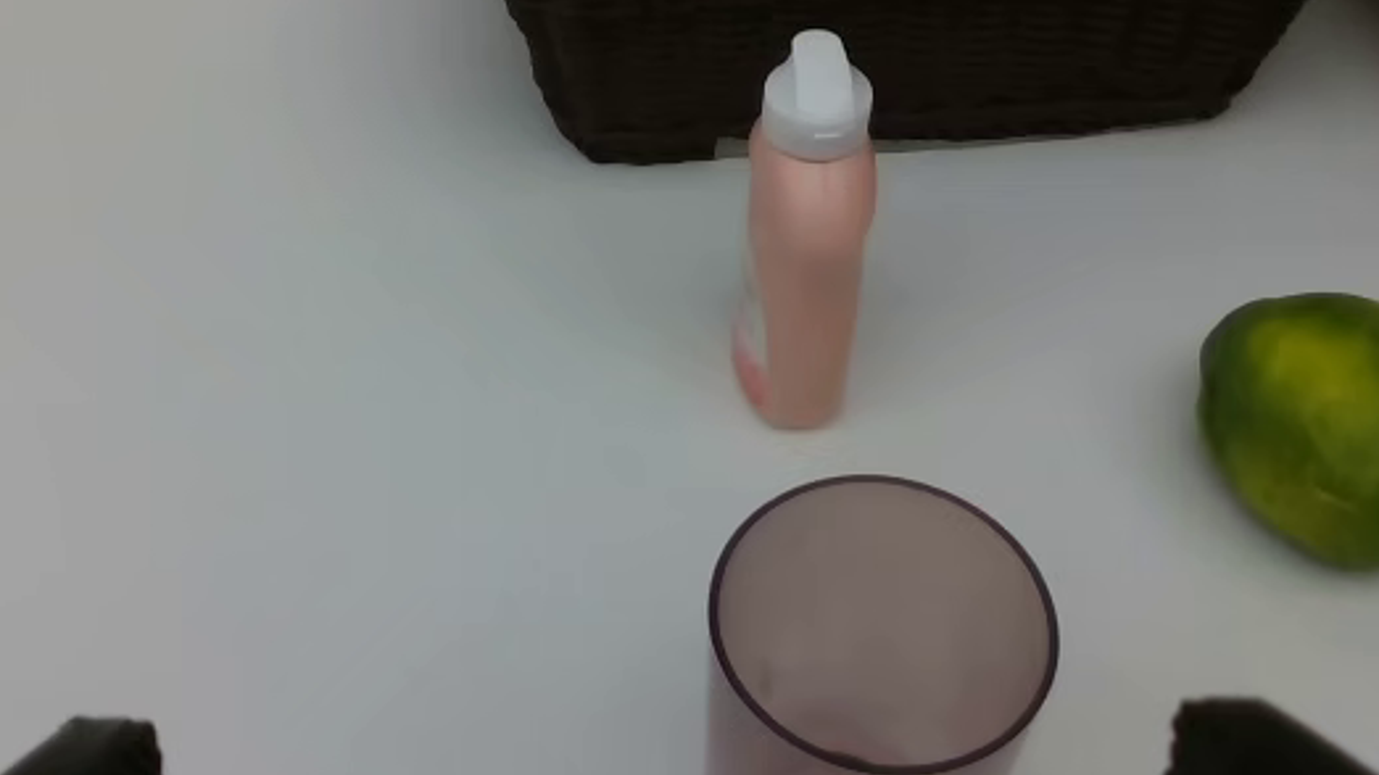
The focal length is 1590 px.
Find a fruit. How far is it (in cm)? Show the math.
Pixel: (1322, 412)
Endpoints: (1323, 293), (1323, 557)
Size in pixels = 557 − 293 = 264 px
Real size ≈ 7.1 cm
Depth = focal length × real size ÷ size in pixels = 1590 × 7.1 ÷ 264 = 42.8 cm
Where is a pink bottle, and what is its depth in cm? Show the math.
Pixel: (810, 151)
Endpoints: (750, 226), (866, 235)
Size in pixels = √((866 − 750)² + (235 − 226)²) = 116 px
Real size ≈ 3.1 cm
Depth = focal length × real size ÷ size in pixels = 1590 × 3.1 ÷ 116 = 42.5 cm
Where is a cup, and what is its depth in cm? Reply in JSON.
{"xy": [881, 623], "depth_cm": 36.9}
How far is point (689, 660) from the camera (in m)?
0.422
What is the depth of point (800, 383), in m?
0.455
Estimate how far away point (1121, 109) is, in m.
0.543
